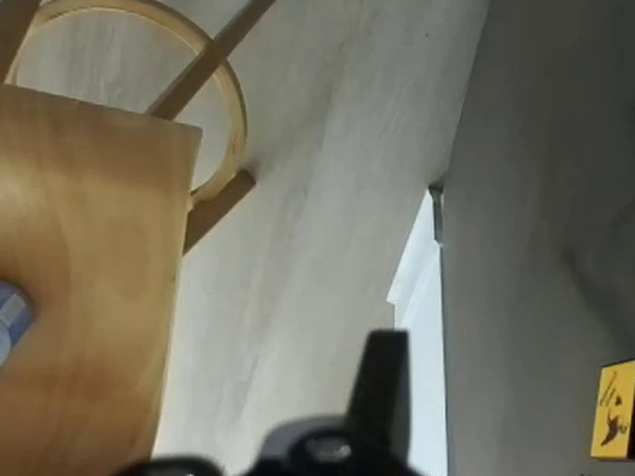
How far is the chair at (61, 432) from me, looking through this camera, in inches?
39.3 inches
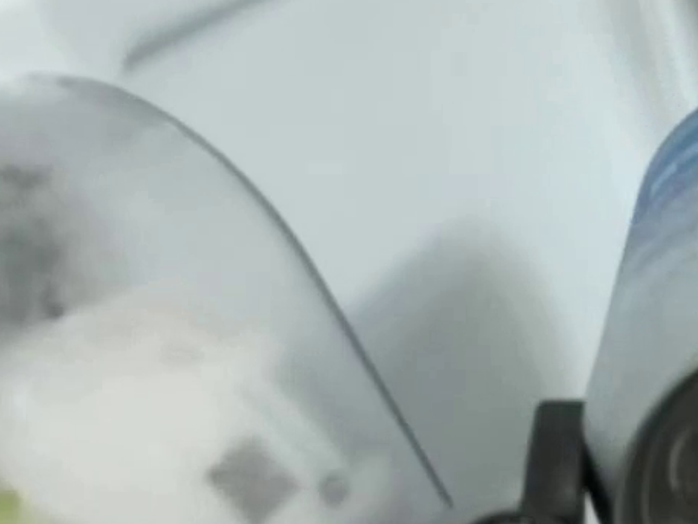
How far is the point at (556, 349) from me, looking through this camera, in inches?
12.8 inches
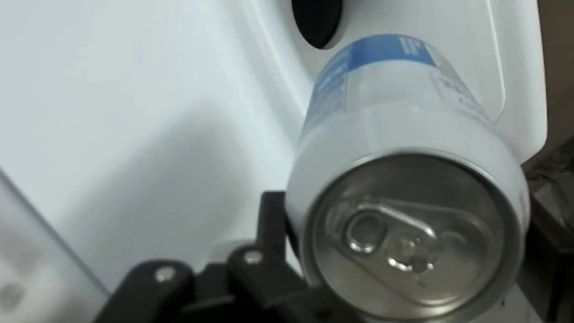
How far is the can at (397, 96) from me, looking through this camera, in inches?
6.0 inches
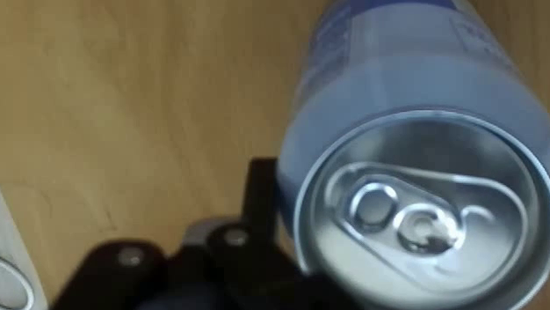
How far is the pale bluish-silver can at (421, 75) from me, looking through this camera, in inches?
5.6 inches
